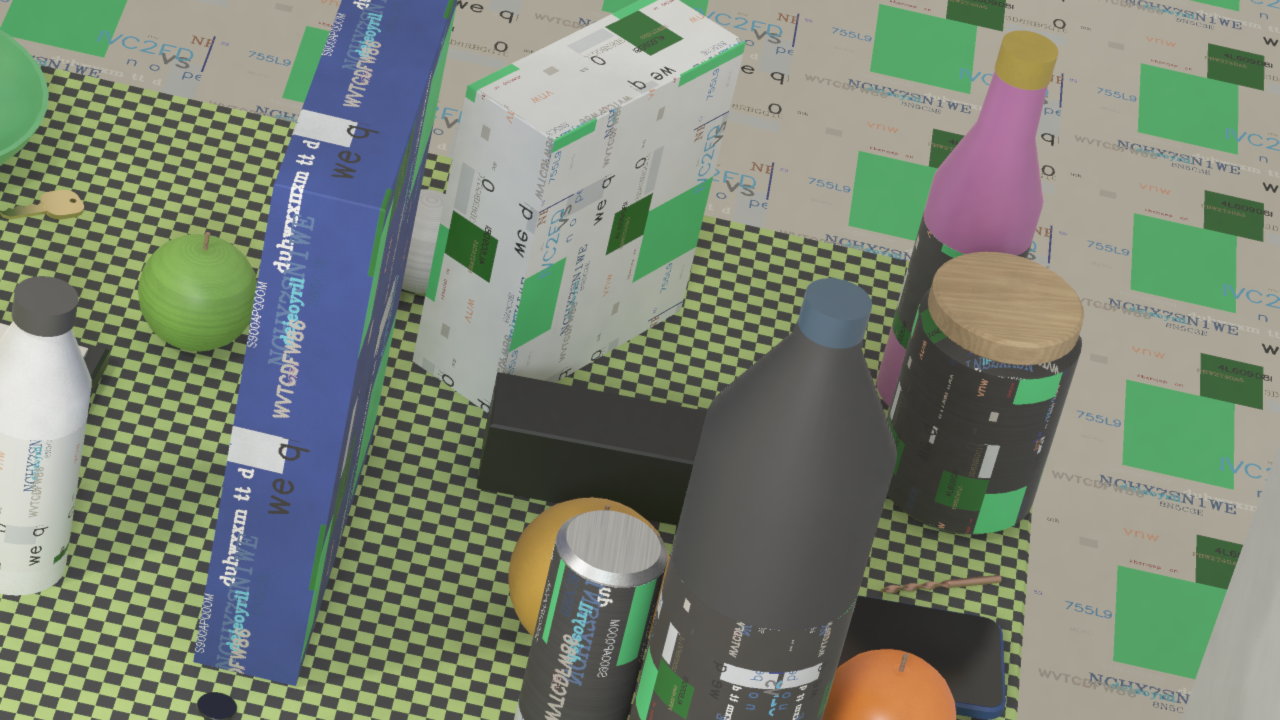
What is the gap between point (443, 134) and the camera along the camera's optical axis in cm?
363.0

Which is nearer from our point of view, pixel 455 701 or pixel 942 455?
pixel 455 701

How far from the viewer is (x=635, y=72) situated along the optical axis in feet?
7.38

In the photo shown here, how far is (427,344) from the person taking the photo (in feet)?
7.57

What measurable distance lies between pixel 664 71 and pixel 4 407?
41.4 centimetres

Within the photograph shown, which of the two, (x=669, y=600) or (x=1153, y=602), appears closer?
(x=669, y=600)

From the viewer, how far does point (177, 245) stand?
2.27 metres

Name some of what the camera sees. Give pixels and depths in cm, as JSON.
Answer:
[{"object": "key", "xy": [50, 206], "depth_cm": 236.4}, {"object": "jar", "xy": [982, 391], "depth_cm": 222.8}]

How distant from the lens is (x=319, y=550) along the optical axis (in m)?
2.05

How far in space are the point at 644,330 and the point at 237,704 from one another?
0.40 metres

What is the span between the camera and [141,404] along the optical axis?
88.55 inches

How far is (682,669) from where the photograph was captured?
199.2 centimetres

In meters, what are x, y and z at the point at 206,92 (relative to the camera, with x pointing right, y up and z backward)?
(-0.361, 0.223, -3.613)

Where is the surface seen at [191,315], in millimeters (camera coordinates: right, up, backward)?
(-233, 23, -2256)

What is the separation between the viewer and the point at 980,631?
87.36 inches

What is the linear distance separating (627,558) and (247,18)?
1772mm

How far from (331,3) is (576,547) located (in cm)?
180.2

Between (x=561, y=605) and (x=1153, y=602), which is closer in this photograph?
(x=561, y=605)
